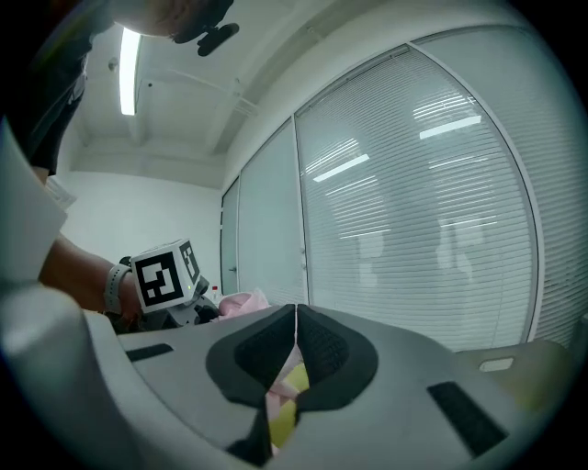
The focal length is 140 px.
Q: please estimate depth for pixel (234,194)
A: approx. 1.92 m
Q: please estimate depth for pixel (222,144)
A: approx. 2.45 m
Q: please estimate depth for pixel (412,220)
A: approx. 0.46 m
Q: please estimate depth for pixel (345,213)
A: approx. 0.68 m
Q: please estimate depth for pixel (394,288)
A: approx. 0.49 m
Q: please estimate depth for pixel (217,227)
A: approx. 2.33 m
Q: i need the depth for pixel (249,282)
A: approx. 1.34 m
